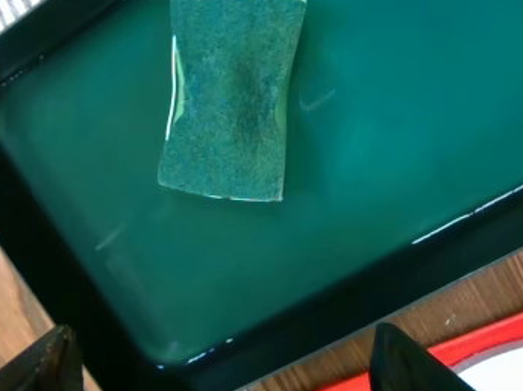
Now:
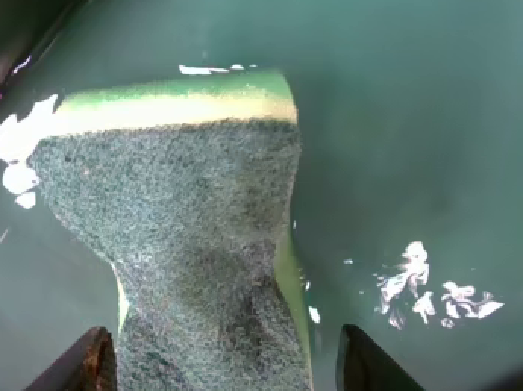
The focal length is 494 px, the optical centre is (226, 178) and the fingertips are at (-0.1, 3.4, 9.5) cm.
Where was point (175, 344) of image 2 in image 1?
[211, 123]
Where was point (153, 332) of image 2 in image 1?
[206, 110]
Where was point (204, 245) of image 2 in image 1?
[243, 61]
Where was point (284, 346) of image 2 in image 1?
[270, 148]
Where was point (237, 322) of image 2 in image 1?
[246, 124]
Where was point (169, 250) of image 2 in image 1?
[225, 54]
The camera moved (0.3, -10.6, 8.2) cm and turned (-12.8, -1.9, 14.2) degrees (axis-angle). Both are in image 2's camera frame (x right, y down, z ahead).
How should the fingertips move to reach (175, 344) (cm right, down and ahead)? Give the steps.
Match in image 1: (211, 123)
Lens distortion: small
Without the rotation = (211, 123) rotated by (12.8, 1.9, -14.2) degrees = (199, 11)
Disparity in y = 11 - 344 = -333 px
Pixels from centre = 11 - 178 = -167 px
Depth = (focal length * move down - pixels from centre * move ahead) / disparity = (494 * (-10.6) - (-167) * 8.2) / (-333) = (-5236.4 - (-1369.4)) / (-333) = -3867 / (-333) = 11.6 cm
Right of the camera = (x - centre x) * depth / focal length = (175 - 226) * 11.6 / 494 = -1.2 cm
Down from the camera = (y - centre y) * depth / focal length = (344 - 178) * 11.6 / 494 = 3.9 cm
Offset = (right, down, depth) - fingertips = (-1.2, 3.9, 11.6) - (-0.1, 3.4, 9.5) = (-1.1, 0.5, 2.1) cm
Would closing now pinch that exact spot? no
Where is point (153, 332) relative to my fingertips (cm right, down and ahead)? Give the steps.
Match in image 1: (206, 110)
Lens distortion: small
Without the rotation = (206, 110) rotated by (12.8, 1.9, -14.2) degrees = (190, -1)
Disparity in y = -1 - 332 = -333 px
Pixels from centre = -1 - 178 = -179 px
Depth = (focal length * move down - pixels from centre * move ahead) / disparity = (494 * (-10.6) - (-179) * 8.2) / (-333) = (-5236.4 - (-1467.8)) / (-333) = -3768.6 / (-333) = 11.3 cm
Right of the camera = (x - centre x) * depth / focal length = (153 - 226) * 11.3 / 494 = -1.7 cm
Down from the camera = (y - centre y) * depth / focal length = (332 - 178) * 11.3 / 494 = 3.5 cm
Offset = (right, down, depth) - fingertips = (-1.7, 3.5, 11.3) - (-0.1, 3.4, 9.5) = (-1.6, 0.1, 1.8) cm
Would closing now pinch that exact spot? no
